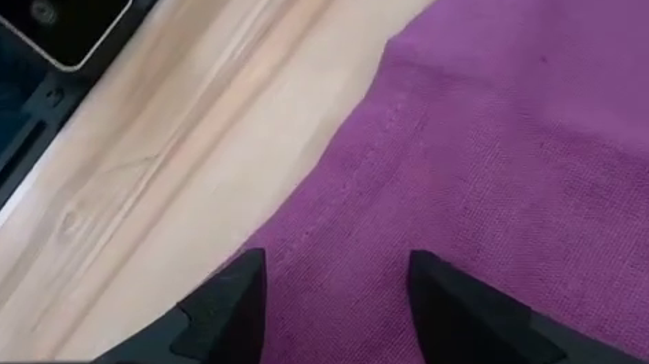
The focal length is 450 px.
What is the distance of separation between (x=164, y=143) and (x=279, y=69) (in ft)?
0.151

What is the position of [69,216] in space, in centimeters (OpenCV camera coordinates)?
(-8.7, 1.2, 14.5)

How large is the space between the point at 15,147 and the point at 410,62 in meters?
0.152

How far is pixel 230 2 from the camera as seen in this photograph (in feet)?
0.546

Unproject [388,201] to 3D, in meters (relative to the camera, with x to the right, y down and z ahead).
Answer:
(0.017, 0.005, 0.117)

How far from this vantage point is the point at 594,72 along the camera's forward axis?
0.118 meters

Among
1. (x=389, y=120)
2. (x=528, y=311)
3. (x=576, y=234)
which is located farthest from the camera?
(x=389, y=120)

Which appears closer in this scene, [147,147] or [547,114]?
[547,114]

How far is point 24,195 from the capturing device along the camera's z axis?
0.154m

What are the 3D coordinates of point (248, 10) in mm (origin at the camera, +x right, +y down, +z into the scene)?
(-28, -63, 162)

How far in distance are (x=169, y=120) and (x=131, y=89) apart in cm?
2.6

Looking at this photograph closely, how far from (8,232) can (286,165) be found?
0.343 feet

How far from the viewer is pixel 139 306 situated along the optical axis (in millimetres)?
124

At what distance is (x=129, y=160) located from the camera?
0.148m

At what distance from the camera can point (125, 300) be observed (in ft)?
0.415

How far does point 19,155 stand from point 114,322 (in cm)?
8.6

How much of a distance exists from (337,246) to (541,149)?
56 millimetres

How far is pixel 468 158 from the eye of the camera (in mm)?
116

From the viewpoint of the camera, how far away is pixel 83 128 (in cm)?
16.0

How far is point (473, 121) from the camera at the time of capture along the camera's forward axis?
119mm

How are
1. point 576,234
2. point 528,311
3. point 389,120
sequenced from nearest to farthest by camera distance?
point 528,311
point 576,234
point 389,120

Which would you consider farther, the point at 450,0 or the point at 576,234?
the point at 450,0
